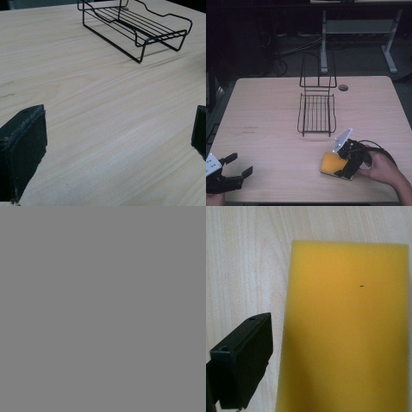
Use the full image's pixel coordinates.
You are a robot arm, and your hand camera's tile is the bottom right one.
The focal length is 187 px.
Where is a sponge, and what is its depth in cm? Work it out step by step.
Pixel: (346, 322)
Edge pixels: (284, 325), (407, 327)
Size in pixels = √((407 − 284)² + (327 − 325)²) = 123 px
Physical size ≈ 6.8 cm
Depth = focal length × physical size / size in pixels = 187 × 6.8 / 123 = 10.3 cm
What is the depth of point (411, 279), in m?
0.139
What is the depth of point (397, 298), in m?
0.103
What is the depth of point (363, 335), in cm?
10.1
